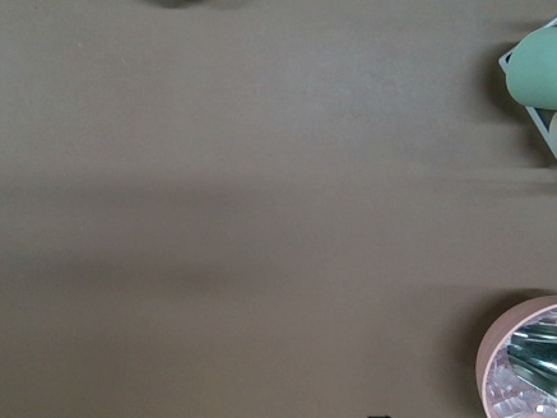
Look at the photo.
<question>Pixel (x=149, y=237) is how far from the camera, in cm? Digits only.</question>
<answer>61.1</answer>
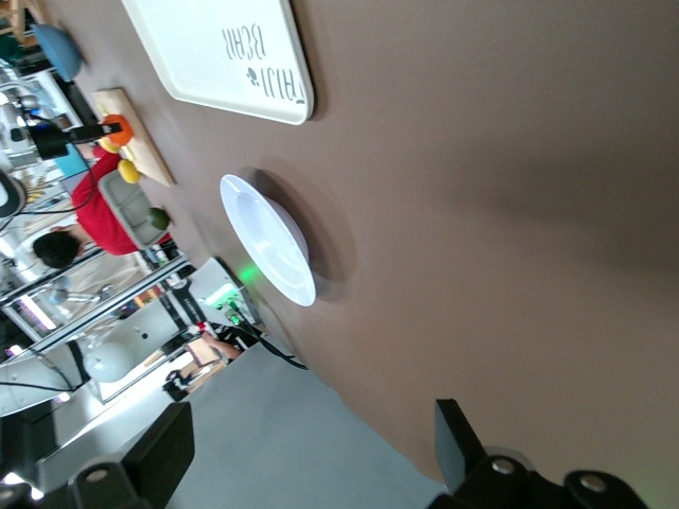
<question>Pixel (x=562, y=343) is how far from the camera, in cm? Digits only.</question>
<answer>29.5</answer>
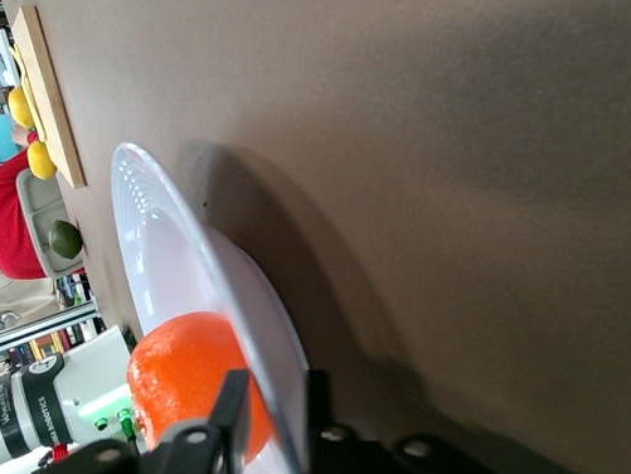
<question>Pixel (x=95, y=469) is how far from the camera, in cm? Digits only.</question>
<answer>10.5</answer>
